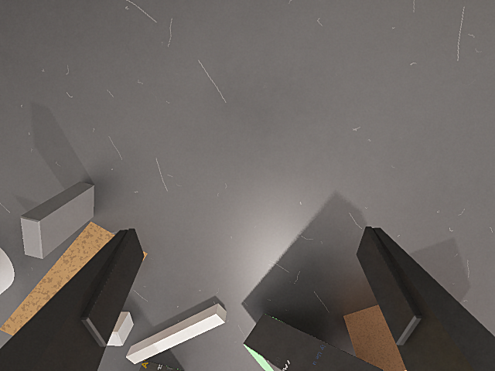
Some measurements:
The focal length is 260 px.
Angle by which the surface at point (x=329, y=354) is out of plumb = 0 deg
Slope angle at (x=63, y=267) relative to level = 51 deg
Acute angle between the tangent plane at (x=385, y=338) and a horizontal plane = 90 deg
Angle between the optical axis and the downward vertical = 24 deg
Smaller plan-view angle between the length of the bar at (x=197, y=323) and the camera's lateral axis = 36 deg
